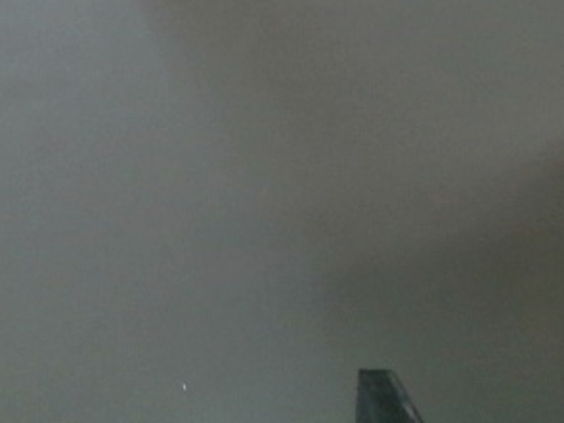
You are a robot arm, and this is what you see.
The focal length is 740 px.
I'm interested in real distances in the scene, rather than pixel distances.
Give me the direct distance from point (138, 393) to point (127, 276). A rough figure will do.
12 cm.
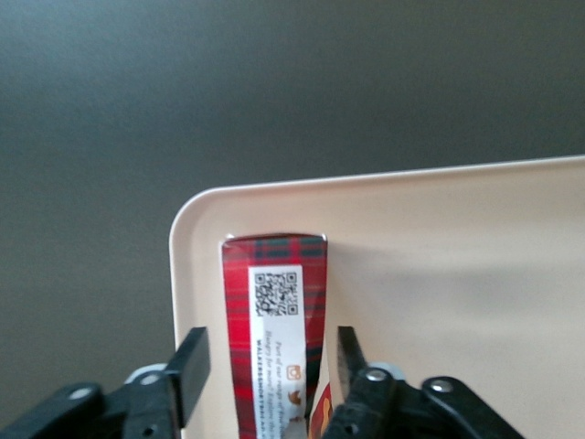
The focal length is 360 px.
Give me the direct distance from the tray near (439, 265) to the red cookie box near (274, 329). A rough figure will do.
14 cm.
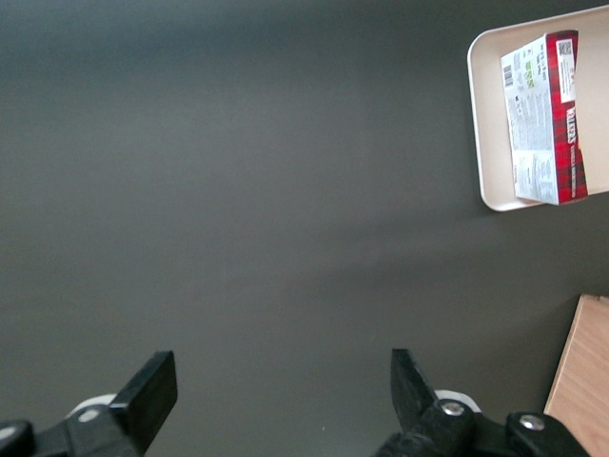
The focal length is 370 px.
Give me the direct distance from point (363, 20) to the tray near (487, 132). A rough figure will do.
25 cm.
